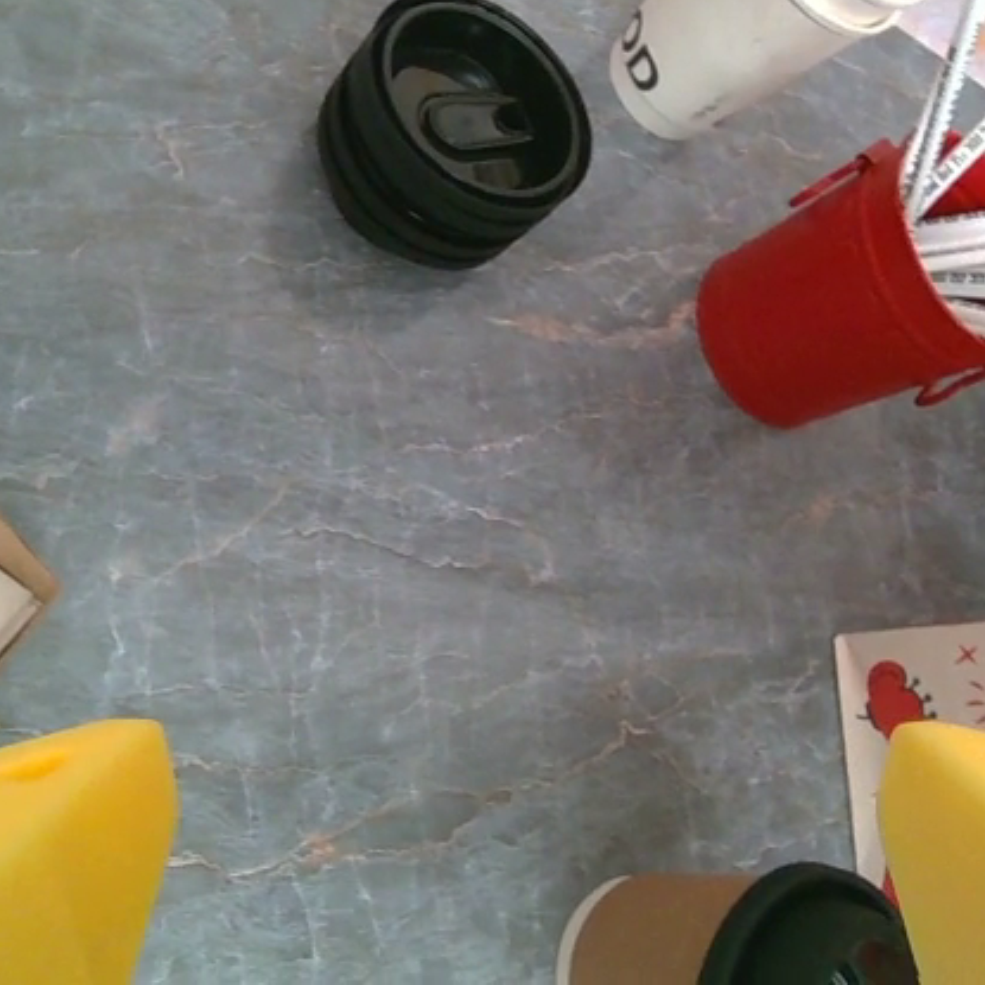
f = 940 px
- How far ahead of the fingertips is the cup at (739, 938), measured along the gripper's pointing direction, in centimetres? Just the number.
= 9.4
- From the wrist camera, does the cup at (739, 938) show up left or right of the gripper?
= right
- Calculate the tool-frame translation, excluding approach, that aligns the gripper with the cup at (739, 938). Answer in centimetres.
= right by 5.8, then down by 16.1
